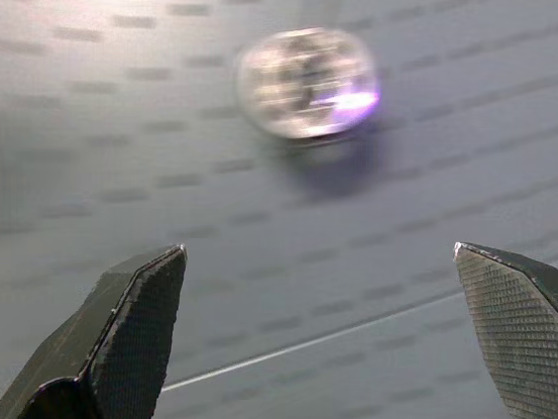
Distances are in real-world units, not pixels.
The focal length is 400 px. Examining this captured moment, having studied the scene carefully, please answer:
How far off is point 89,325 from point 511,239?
214 millimetres

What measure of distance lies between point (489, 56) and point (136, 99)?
19.3 cm

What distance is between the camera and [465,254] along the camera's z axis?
0.100 meters

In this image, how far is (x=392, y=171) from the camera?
0.209 meters

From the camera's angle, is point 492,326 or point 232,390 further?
point 232,390

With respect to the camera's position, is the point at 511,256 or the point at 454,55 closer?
the point at 511,256

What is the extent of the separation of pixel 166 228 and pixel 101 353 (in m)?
0.144

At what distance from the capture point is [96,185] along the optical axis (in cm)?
20.2

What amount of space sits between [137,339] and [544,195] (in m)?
0.224

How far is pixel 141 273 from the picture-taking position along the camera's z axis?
3.11 inches

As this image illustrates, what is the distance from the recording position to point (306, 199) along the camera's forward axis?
8.12 inches

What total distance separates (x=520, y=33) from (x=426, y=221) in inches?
4.71

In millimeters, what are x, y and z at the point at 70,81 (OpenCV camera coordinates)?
(-109, -67, 209)

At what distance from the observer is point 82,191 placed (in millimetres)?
201

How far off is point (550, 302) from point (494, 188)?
161 mm

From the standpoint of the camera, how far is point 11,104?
20.5 cm

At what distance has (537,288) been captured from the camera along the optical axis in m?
0.072

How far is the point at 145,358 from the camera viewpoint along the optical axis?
75mm

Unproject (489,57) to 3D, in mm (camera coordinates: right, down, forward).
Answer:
(116, -84, 218)

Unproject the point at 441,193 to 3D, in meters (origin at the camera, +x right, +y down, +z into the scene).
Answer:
(0.086, -0.009, 0.210)

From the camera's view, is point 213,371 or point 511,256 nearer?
point 511,256
